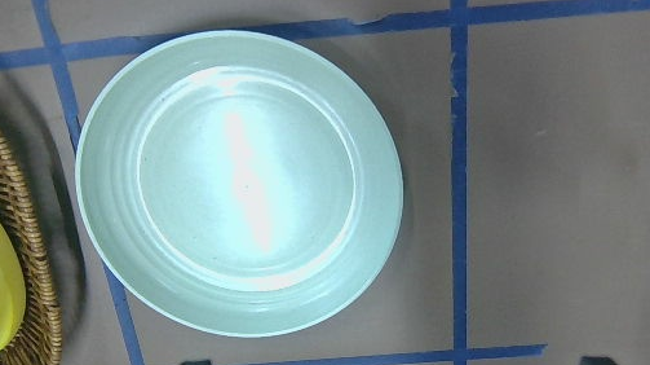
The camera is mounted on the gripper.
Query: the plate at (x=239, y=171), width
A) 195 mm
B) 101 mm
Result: A)
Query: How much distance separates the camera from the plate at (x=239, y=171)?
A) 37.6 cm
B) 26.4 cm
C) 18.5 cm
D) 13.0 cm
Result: A)
